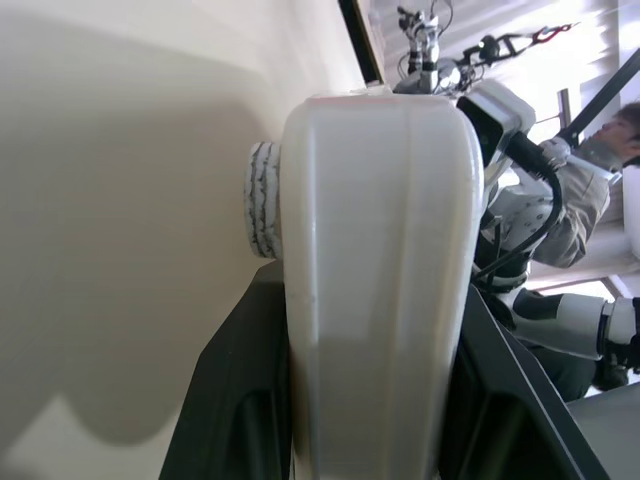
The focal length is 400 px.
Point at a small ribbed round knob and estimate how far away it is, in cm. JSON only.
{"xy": [263, 199], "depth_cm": 6.4}
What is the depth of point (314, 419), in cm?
6.1
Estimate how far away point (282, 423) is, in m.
0.057
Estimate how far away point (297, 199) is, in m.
0.056
